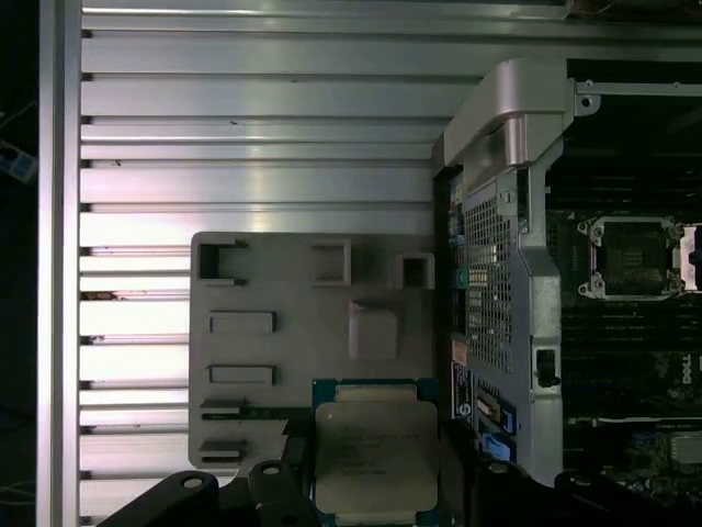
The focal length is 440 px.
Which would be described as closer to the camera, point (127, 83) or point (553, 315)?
point (553, 315)

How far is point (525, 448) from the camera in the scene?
0.769 ft

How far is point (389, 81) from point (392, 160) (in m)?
0.074

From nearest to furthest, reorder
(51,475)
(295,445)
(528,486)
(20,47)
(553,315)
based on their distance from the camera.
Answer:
1. (528,486)
2. (295,445)
3. (553,315)
4. (51,475)
5. (20,47)

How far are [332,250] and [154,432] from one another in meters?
0.228

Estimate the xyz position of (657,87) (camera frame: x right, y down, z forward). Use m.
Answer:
(0.170, -0.101, 0.238)

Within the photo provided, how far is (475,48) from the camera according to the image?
1.326 feet

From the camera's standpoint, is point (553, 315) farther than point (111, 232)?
No

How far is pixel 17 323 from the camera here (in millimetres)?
1178

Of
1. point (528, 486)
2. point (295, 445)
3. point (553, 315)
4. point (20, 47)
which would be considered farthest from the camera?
point (20, 47)

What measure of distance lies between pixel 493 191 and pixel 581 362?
0.663 feet

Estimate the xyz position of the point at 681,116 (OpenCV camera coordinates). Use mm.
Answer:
(221, -101, 286)

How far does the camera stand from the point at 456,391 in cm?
37.9

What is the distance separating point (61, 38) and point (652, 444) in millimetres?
648

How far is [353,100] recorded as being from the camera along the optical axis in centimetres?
39.9

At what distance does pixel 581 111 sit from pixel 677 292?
0.810ft

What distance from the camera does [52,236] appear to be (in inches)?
15.06

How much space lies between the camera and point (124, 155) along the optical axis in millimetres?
390

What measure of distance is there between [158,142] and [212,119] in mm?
53

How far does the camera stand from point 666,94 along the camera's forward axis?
9.39 inches

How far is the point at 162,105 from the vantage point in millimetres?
392

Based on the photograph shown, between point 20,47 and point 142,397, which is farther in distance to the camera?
point 20,47

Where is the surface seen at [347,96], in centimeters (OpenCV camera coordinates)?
(-0.3, -15.9, 39.9)
